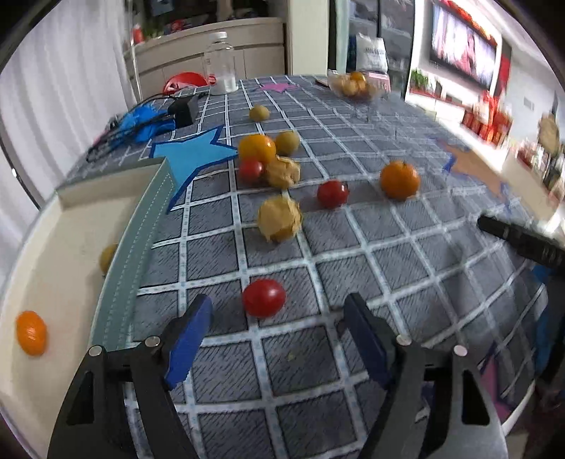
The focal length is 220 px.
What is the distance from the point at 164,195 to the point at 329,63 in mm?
1637

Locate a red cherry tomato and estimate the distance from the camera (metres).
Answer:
[264, 297], 0.105 metres

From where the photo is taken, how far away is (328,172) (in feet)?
0.643

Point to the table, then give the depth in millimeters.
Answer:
(353, 247), 143 millimeters

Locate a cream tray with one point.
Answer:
(71, 226)

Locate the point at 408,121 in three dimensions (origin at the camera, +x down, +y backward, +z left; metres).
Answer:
(-0.218, -0.298, -0.238)

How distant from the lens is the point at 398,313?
11.3 cm

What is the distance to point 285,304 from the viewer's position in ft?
0.400

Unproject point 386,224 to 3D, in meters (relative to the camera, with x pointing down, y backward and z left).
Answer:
(-0.014, -0.155, -0.086)

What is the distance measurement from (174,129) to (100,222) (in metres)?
0.203

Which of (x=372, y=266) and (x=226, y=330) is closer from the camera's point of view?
(x=226, y=330)

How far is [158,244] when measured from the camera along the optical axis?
152 mm

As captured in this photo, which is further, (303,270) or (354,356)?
(303,270)

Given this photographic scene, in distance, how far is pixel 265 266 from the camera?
13.7cm

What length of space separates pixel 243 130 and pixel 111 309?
258 mm

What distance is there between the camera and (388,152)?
0.223 m

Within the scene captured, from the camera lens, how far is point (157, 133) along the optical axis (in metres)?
0.280

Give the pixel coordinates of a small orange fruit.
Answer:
(31, 333)

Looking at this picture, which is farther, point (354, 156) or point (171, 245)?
point (354, 156)

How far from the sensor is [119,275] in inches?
4.17

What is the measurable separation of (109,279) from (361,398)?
153 mm
